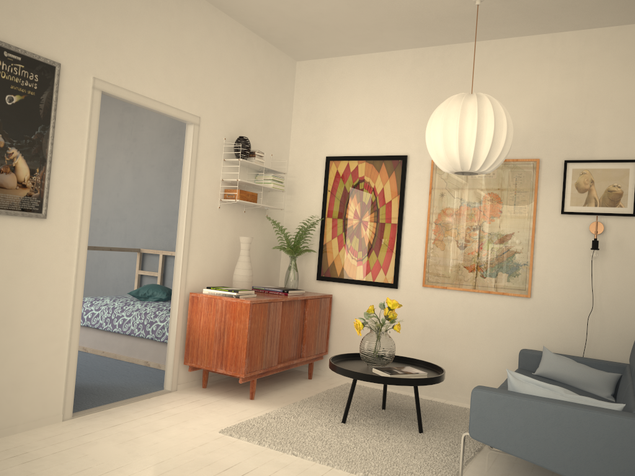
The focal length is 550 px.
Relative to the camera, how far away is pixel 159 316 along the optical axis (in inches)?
186

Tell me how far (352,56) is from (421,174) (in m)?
1.30

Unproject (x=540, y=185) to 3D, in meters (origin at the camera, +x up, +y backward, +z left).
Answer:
(0.37, -4.16, -1.69)

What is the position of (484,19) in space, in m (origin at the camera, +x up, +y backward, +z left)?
(1.58, -4.05, -1.22)

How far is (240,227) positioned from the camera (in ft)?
15.2

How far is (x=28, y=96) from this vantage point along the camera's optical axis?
290 centimetres

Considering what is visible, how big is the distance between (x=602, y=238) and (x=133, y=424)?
338 cm

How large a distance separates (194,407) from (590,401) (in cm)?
241

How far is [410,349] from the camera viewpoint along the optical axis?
15.0ft

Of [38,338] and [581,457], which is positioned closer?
[581,457]

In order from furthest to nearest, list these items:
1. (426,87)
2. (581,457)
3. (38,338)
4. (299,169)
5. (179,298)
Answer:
1. (299,169)
2. (426,87)
3. (179,298)
4. (38,338)
5. (581,457)

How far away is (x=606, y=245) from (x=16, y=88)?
387cm

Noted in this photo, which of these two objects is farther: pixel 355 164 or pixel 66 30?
pixel 355 164

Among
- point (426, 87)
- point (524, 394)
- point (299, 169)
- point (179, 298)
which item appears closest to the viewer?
point (524, 394)

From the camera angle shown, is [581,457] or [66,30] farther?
[66,30]

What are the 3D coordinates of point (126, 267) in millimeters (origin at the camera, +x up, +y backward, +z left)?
(-376, -6175, 2141)

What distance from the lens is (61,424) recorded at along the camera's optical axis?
3149mm

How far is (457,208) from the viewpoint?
4436 millimetres

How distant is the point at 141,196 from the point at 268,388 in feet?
9.57

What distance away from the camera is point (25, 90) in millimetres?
2888

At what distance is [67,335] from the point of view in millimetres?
3208

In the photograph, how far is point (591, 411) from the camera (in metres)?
2.36

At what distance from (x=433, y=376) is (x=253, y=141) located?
96.6 inches
